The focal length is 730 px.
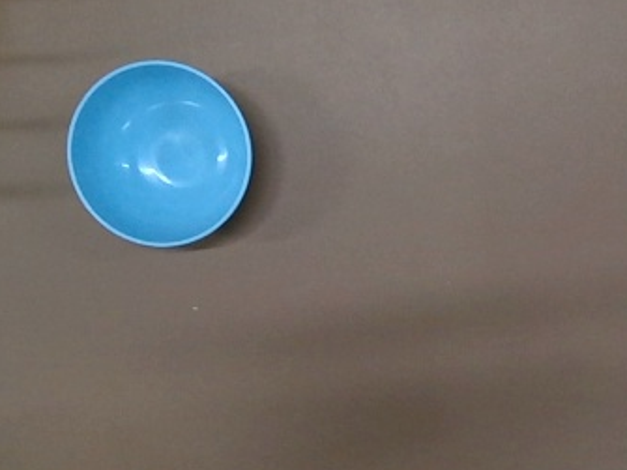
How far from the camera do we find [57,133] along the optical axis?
1.994ft

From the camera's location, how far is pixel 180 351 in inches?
24.10

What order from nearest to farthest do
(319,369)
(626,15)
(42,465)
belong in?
(626,15) → (319,369) → (42,465)

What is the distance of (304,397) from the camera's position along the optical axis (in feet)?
1.970

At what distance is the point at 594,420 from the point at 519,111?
10.14 inches

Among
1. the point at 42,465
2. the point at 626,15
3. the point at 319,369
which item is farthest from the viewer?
the point at 42,465

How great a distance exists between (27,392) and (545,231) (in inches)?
17.49

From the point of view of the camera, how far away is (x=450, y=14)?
0.550m

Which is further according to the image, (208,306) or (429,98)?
(208,306)

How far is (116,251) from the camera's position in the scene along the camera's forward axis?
24.07 inches

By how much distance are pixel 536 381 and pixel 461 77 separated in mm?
250

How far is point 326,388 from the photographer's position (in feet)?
1.958

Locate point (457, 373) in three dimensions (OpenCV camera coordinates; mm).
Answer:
(117, 112, 579)

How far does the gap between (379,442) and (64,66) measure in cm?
39.2

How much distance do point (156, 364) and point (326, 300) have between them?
0.150 metres

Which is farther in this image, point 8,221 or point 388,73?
point 8,221

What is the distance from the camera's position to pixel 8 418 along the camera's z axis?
64.1 centimetres

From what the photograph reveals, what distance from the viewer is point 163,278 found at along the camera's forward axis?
60.8cm

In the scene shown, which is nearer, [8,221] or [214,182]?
[214,182]

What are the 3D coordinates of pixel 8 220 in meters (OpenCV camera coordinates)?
(-0.242, -0.012, 0.622)

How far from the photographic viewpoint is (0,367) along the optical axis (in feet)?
2.089

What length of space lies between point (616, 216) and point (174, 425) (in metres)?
0.398

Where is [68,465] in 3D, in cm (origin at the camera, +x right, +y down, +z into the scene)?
(-20.1, 19.1, 63.7)
